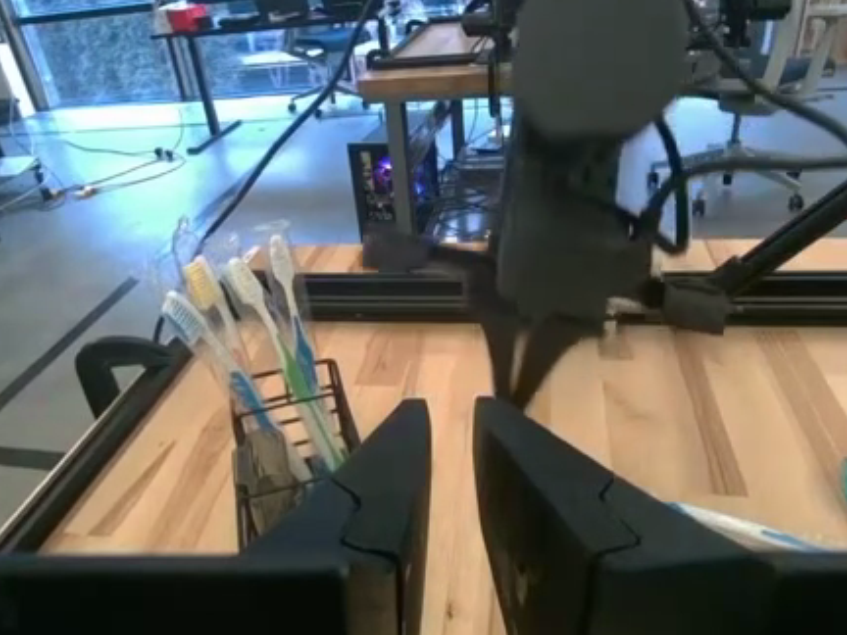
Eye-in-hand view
Operator: How far must the end effector move forward until its tips are level with the toothbrush at (x=248, y=289)? Tell me briefly.
Robot: About 277 millimetres along the axis.
Operator: lateral delta fingertips to the toothbrush at (x=248, y=289)
Tell me briefly.
Robot: That's 104 millimetres left.
